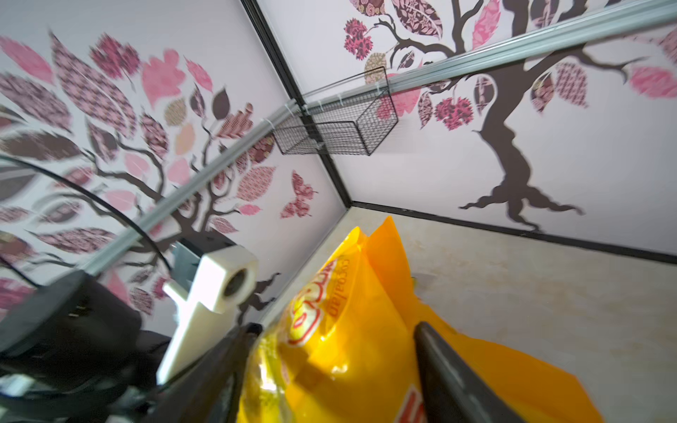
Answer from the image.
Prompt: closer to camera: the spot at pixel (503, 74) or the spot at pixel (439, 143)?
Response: The spot at pixel (503, 74), it seems.

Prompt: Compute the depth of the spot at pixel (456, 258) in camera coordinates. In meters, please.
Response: Looks like 0.624m.

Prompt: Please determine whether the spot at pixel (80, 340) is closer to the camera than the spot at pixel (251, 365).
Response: Nope.

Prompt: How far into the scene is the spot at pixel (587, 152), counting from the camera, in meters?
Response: Close to 0.456m.

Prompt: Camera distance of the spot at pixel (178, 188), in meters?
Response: The spot at pixel (178, 188) sits about 0.630m away.

